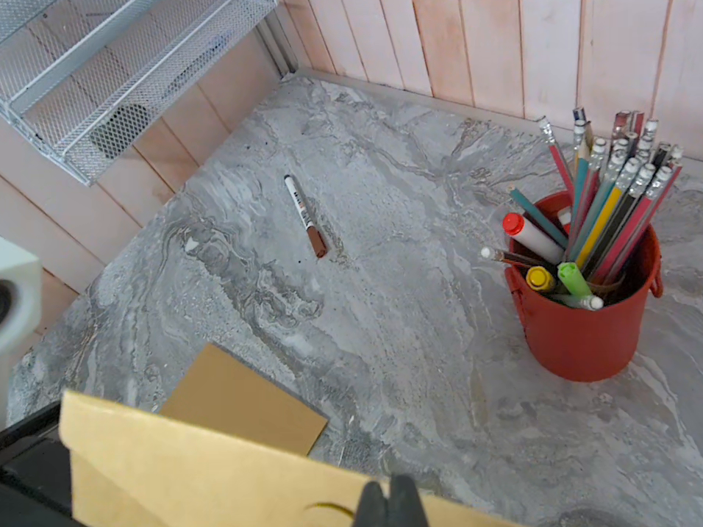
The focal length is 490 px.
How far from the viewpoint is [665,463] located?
0.348 metres

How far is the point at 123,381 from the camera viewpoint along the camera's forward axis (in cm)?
57.9

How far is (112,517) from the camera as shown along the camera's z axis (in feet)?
0.519

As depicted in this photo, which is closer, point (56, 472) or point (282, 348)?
point (56, 472)

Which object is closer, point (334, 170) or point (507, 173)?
point (507, 173)

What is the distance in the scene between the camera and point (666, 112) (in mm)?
467

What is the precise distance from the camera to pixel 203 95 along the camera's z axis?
726 mm

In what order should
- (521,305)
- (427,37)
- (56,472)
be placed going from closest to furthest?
(56,472) → (521,305) → (427,37)

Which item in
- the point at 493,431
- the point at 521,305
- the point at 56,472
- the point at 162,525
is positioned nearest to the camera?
the point at 162,525

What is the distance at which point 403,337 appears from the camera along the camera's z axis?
0.478m

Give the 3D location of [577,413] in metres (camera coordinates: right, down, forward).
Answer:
(0.181, 0.111, 0.387)

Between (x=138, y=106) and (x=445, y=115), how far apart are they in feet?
1.206

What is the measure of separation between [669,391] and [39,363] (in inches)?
26.80

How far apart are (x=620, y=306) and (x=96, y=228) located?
644 millimetres

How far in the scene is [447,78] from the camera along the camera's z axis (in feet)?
2.058

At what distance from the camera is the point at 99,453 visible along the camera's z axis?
15.4 cm

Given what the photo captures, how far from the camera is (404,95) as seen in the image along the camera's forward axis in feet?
2.189

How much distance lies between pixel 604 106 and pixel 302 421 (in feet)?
1.442

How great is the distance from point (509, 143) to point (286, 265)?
292 mm

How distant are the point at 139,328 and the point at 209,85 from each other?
33.6 cm

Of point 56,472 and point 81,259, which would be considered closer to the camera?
point 56,472

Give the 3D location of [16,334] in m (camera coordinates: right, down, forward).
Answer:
(-0.107, 0.020, 0.171)

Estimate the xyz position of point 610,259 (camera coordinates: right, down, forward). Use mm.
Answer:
(176, -3, 320)
